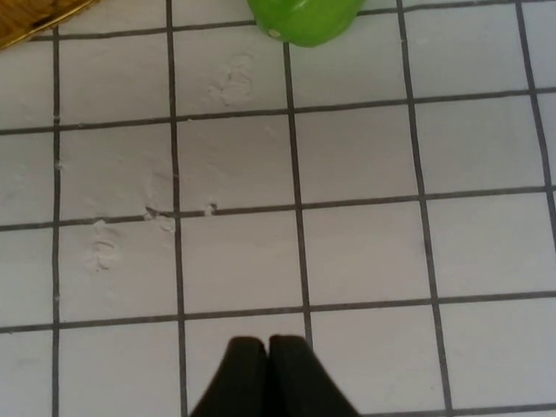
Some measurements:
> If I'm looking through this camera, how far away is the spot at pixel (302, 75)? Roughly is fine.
28 centimeters.
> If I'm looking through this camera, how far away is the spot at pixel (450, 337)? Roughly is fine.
25 centimeters.
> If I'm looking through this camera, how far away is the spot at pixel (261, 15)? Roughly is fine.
25 centimeters.
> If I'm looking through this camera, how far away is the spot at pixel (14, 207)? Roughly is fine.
26 centimeters.
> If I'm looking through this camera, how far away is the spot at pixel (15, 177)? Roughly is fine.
27 centimeters.
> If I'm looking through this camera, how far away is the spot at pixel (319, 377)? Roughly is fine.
10 centimeters.
